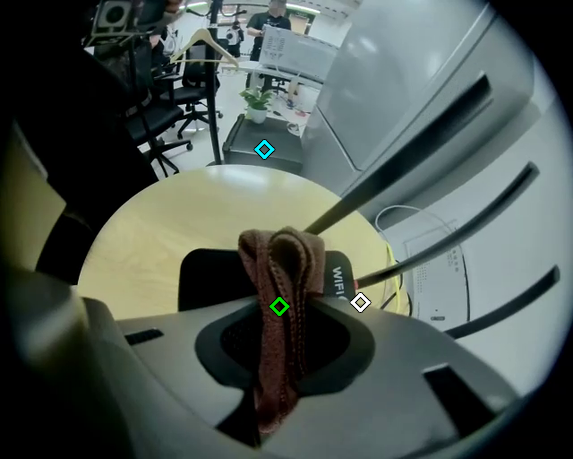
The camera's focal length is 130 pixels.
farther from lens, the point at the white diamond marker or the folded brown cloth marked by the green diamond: point at the white diamond marker
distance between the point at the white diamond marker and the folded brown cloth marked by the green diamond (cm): 16.2
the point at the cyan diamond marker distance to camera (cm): 57.6
